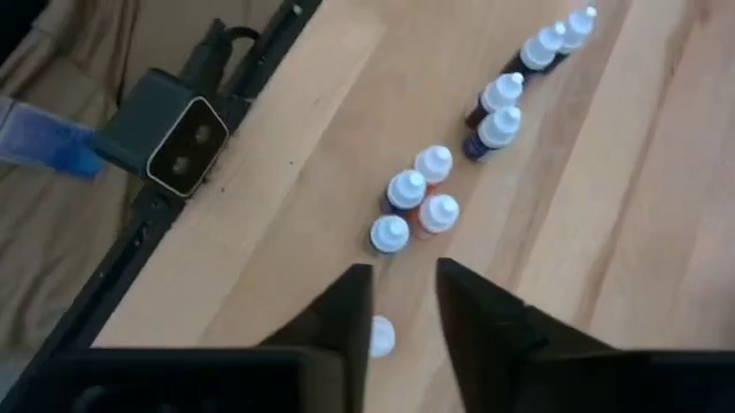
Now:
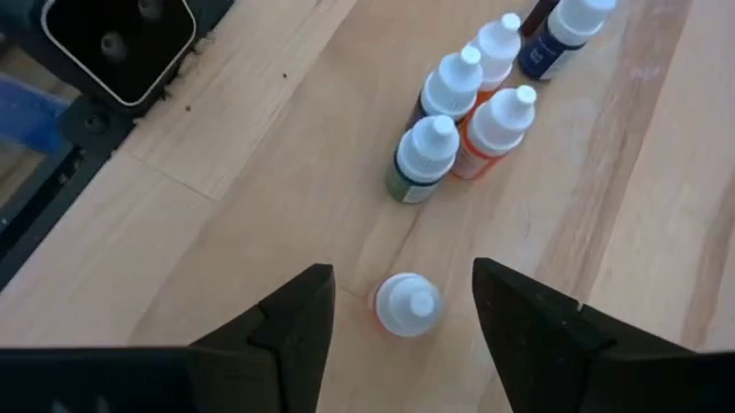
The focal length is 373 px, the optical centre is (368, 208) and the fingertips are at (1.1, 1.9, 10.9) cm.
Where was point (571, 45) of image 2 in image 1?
[493, 147]
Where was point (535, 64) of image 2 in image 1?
[472, 153]
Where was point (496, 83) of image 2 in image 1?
[438, 182]
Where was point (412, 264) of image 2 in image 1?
[383, 303]
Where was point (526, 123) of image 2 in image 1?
[451, 219]
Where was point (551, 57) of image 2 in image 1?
[481, 152]
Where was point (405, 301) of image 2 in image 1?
[374, 340]
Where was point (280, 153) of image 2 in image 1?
[290, 222]
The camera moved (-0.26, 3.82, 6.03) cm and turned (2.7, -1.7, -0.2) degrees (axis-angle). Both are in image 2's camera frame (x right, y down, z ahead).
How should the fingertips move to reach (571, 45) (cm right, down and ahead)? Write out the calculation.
Match in image 1: (493, 147)
Lens distortion: small
Corrected for the turn = (493, 147) rotated by (-2.7, 1.7, 0.2) degrees = (505, 165)
Parallax in y = 165 - 45 = 120 px
Pixels from centre = 165 - 208 = -43 px
Depth = (focal length * move down - pixels from centre * move ahead) / parallax = (373 * 3.82 - (-43) * 6.03) / 120 = (1424.86 - (-259.29)) / 120 = 1684.15 / 120 = 14.0 cm
Right of the camera = (x - centre x) * depth / focal length = (571 - 368) * 14.0 / 373 = 7.6 cm
Down from the camera = (y - centre y) * depth / focal length = (45 - 208) * 14.0 / 373 = -6.1 cm
From the fingertips = (right, down, depth) - fingertips = (7.6, -6.1, 14.0) - (1.1, 1.9, 10.9) = (6.5, -8.0, 3.1) cm
Between the fingers? no
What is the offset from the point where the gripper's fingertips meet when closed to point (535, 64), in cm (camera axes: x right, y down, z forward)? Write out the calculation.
Match in image 1: (472, 153)
Lens distortion: small
Corrected for the turn = (472, 153) rotated by (-2.7, 1.7, 0.2) degrees = (484, 171)
Parallax in y = 171 - 64 = 107 px
Pixels from centre = 171 - 208 = -37 px
Depth = (focal length * move down - pixels from centre * move ahead) / parallax = (373 * 3.82 - (-37) * 6.03) / 107 = (1424.86 - (-223.11)) / 107 = 1647.97 / 107 = 15.4 cm
Right of the camera = (x - centre x) * depth / focal length = (535 - 368) * 15.4 / 373 = 6.9 cm
Down from the camera = (y - centre y) * depth / focal length = (64 - 208) * 15.4 / 373 = -5.9 cm
From the fingertips = (right, down, depth) - fingertips = (6.9, -5.9, 15.4) - (1.1, 1.9, 10.9) = (5.8, -7.8, 4.5) cm
Between the fingers? no
